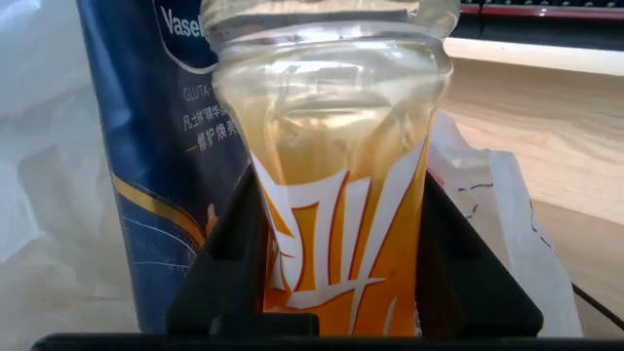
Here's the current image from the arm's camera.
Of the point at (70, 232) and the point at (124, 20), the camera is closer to the point at (124, 20).
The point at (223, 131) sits 13.8 cm from the camera.
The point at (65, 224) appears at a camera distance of 16.9 cm.
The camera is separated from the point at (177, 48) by 10.7 cm.
